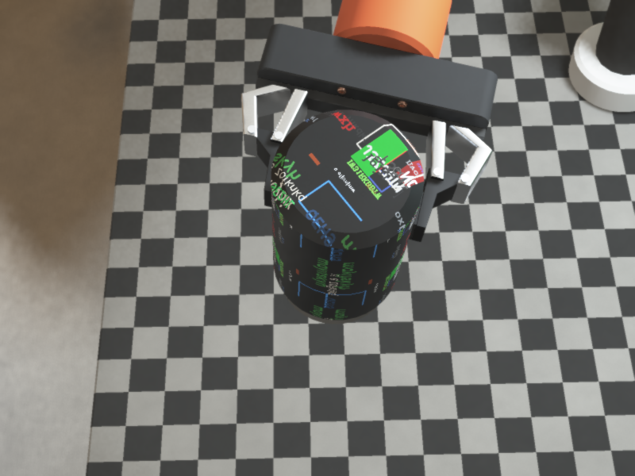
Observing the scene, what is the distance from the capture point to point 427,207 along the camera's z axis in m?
0.55

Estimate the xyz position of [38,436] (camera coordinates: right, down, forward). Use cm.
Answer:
(-46.4, 33.1, 174.1)

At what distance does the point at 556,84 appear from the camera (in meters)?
1.05

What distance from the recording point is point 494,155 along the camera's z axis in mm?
1006

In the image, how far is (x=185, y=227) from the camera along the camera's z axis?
37.97 inches

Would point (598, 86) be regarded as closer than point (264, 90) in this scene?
No

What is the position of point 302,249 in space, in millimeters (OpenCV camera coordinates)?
(-7, 6, 506)

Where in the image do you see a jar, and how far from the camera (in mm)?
(342, 213), 486 mm

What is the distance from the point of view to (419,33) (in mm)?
575

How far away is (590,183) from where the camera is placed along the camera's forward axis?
0.99 m

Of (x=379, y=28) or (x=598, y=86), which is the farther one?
(x=598, y=86)

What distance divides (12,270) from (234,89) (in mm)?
1005

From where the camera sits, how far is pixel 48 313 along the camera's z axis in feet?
6.12

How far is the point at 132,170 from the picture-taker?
3.279ft

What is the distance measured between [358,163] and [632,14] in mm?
552

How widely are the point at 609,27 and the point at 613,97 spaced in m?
0.07

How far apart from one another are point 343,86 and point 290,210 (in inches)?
4.38

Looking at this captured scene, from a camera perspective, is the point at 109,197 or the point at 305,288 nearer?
the point at 305,288
